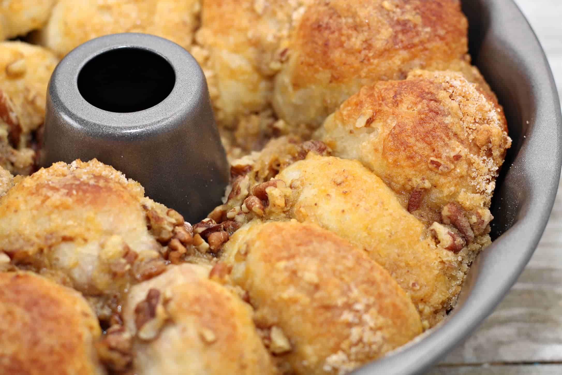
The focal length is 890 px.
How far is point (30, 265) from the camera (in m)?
0.24
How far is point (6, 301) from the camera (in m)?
0.22
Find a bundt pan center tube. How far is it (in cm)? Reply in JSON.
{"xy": [139, 119], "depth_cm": 26.2}
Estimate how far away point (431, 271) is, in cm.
25.2
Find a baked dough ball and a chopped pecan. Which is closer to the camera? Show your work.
Baked dough ball: pixel (381, 230), depth ≈ 25.0 cm
Chopped pecan: pixel (150, 315), depth ≈ 22.3 cm
Comparison: 22.3 < 25.0
Closer: chopped pecan
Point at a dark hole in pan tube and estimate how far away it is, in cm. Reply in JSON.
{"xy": [126, 80], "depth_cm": 29.0}
